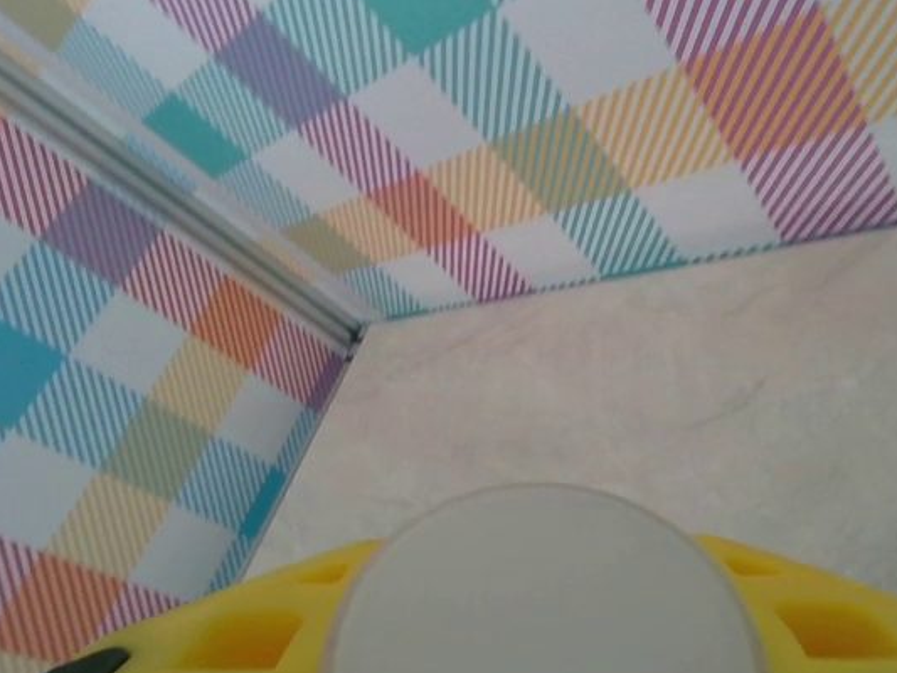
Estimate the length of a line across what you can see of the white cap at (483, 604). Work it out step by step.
True span ~ 4.1 cm
Opposite edges: (342, 604), (743, 604)
Span in pixels = 743 - 342 = 401 px
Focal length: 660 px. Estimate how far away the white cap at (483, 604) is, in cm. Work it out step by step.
Distance = focal length * true span / span in pixels = 660 * 4.1 / 401 = 6.7 cm
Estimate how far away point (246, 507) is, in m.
0.800
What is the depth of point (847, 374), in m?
0.408
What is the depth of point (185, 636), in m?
0.066
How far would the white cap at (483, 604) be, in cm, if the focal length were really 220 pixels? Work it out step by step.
Distance = focal length * true span / span in pixels = 220 * 4.1 / 401 = 2.2 cm
